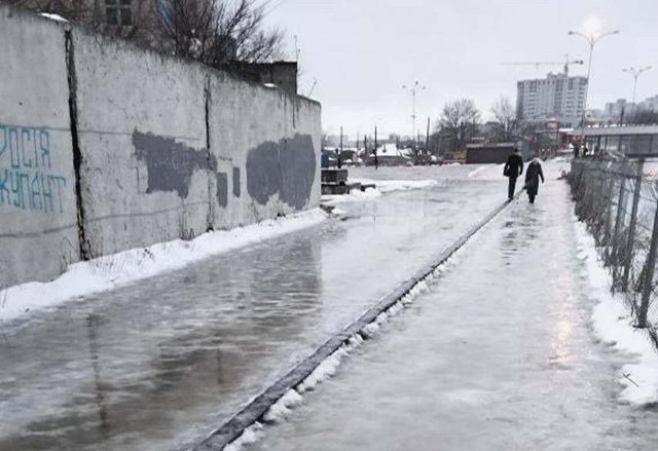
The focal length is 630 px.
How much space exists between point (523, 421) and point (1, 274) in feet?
18.0

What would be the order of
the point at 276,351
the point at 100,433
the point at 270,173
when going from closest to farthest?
the point at 100,433
the point at 276,351
the point at 270,173

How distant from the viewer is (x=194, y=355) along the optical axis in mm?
5246

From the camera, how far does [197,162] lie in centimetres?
1099

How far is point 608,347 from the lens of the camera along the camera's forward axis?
5406 millimetres

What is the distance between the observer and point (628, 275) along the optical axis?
702 cm

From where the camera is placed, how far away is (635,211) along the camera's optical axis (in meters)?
6.92

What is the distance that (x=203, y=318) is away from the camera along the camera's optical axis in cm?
639

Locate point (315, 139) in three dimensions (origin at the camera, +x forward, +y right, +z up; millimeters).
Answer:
(17188, -380, 2362)

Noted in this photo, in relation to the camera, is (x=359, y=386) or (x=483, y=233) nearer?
(x=359, y=386)

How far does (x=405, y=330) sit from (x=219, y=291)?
2.69m

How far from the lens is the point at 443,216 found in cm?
1656

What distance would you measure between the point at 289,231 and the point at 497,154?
180ft

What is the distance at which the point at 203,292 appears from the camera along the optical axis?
25.0 ft

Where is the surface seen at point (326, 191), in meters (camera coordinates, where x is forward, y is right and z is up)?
(24.33, -0.10, 1.31)

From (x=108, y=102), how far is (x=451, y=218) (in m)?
9.79

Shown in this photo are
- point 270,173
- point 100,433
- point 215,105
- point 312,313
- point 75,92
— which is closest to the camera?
point 100,433

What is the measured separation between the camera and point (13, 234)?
22.6 ft

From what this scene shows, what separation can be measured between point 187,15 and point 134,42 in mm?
11000

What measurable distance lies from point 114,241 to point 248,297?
2.54 metres

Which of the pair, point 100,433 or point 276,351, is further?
point 276,351

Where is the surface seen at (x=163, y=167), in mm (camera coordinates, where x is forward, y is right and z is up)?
(9977, -2619, 914)

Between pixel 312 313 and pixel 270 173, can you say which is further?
pixel 270 173
